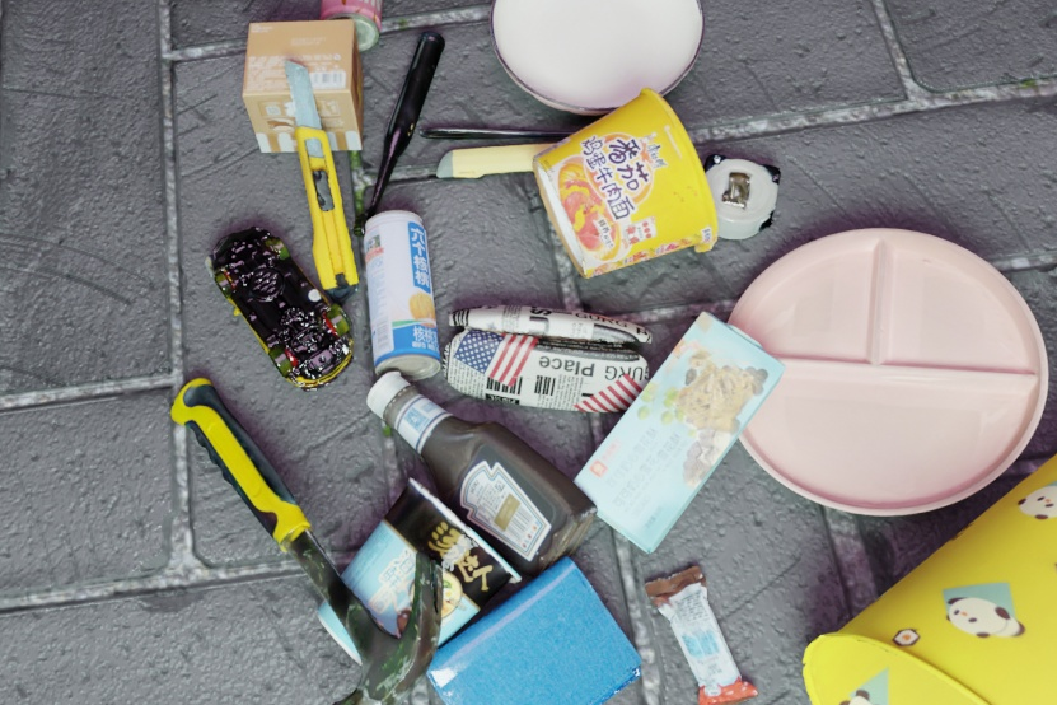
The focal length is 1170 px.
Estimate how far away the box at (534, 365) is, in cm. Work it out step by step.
Edge pixels: (446, 347), (649, 369)
Real size ≈ 16.3 cm
Size in the image = sqrt((649 - 446)^2 + (369 - 347)^2) = 204 px
Depth = focal length * real size / size in the image = 1170 * 16.3 / 204 = 93.5 cm
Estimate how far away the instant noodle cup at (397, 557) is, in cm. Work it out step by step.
Edge pixels: (468, 525), (351, 658)
Real size ≈ 12.8 cm
Size in the image = sqrt((468 - 351)^2 + (658 - 525)^2) = 177 px
Depth = focal length * real size / size in the image = 1170 * 12.8 / 177 = 84.6 cm
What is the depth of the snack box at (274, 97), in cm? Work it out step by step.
Edge pixels: (293, 21), (293, 152)
Real size ≈ 11.5 cm
Size in the image = 152 - 21 = 131 px
Depth = focal length * real size / size in the image = 1170 * 11.5 / 131 = 102.7 cm
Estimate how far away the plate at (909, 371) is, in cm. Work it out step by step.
Edge pixels: (729, 322), (1037, 322)
Real size ≈ 23.4 cm
Size in the image = 1037 - 729 = 308 px
Depth = focal length * real size / size in the image = 1170 * 23.4 / 308 = 88.9 cm
